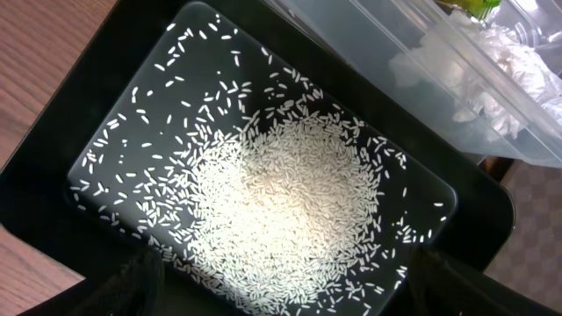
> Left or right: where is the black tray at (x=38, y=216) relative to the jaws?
Left.
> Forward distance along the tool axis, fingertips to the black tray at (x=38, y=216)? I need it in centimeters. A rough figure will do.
7 cm.
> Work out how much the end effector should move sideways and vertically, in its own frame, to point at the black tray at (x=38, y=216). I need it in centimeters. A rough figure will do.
15 cm to the left and 4 cm down.
